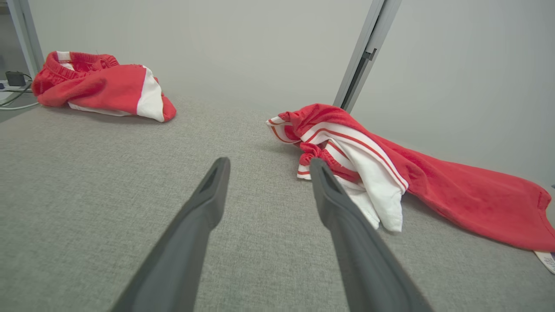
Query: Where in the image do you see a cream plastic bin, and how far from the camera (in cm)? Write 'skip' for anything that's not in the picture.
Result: skip
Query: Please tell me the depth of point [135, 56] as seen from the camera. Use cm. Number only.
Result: 65.5
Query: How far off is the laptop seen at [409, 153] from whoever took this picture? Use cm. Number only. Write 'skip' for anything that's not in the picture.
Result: skip
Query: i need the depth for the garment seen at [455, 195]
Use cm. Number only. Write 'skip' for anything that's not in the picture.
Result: 26.0
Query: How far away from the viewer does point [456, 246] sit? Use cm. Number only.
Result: 22.2
